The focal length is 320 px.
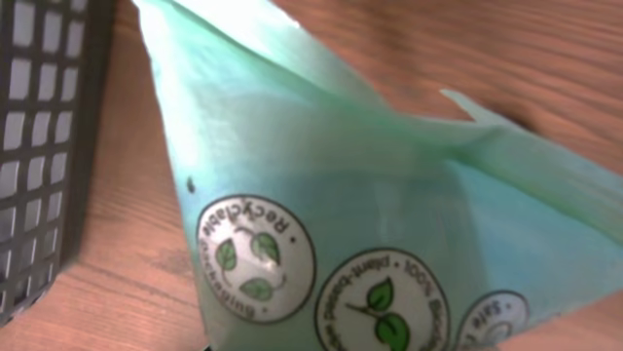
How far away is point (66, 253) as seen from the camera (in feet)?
1.061

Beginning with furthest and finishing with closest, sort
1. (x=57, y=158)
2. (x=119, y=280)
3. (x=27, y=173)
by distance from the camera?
(x=119, y=280) → (x=57, y=158) → (x=27, y=173)

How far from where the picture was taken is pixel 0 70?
0.675 ft

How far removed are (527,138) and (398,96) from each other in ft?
0.403

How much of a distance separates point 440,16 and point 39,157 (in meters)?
0.361

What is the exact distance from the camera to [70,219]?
0.315m

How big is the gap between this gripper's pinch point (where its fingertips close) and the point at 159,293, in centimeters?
32.2

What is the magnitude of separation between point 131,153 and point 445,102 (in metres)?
0.317

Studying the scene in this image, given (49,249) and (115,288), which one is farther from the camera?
(115,288)

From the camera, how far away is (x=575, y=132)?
0.285 meters

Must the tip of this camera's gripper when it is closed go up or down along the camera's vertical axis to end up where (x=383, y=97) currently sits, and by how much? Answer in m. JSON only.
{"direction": "up", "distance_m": 0.108}

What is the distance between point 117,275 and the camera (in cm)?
35.1

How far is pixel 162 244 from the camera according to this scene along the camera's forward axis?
340 mm

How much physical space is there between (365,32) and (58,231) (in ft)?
1.139

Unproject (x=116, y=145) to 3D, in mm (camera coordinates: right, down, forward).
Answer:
(-207, -32, 328)

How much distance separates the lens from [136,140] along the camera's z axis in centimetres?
32.5

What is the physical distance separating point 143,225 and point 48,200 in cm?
8.7

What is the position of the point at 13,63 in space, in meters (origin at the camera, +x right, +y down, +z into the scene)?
(-0.204, -0.076, 0.213)

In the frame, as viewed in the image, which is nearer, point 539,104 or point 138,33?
point 539,104

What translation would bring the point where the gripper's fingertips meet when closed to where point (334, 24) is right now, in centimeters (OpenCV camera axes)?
(2.0, -17.3, 19.4)

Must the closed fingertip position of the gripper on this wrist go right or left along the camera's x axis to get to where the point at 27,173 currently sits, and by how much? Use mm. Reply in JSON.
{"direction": "left", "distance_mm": 226}

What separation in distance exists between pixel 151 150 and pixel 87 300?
0.197 metres

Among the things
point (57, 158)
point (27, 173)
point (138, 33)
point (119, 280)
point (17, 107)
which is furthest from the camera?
point (119, 280)

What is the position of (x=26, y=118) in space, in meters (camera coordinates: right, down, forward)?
(-0.214, -0.043, 0.233)

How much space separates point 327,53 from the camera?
29.2 centimetres

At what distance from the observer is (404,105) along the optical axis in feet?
0.968

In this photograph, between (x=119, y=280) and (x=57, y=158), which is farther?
(x=119, y=280)
